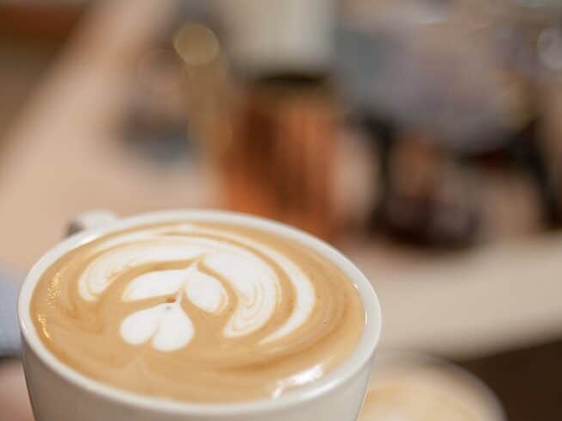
Q: what depth is the copper colored container at
(Unit: inches)
A: 33 inches
Q: Give me the range from the camera to point (558, 329). (Unit: inches)
A: 31 inches
Q: Looking at this photo, what's the depth of point (124, 325) in inches?
A: 16 inches
Q: distance from camera to point (116, 169) in inches?
A: 40 inches
Q: How far apart, point to point, are point (558, 329) and the copper colored container seen at (284, 153) in inches?
A: 8 inches
Q: What's the depth of point (107, 391) in this frame in inches?
A: 15 inches
